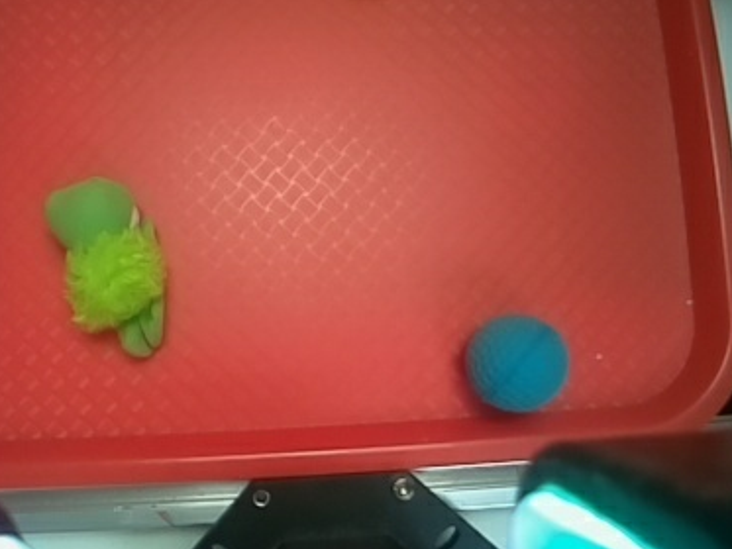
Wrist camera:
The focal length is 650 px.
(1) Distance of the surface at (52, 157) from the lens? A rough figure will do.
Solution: About 28 centimetres
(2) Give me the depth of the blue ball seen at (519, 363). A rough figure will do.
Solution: About 28 centimetres
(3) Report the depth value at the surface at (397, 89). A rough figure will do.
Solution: About 30 centimetres
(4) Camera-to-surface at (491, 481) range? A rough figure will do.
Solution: About 29 centimetres
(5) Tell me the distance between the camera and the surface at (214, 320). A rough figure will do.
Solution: About 28 centimetres
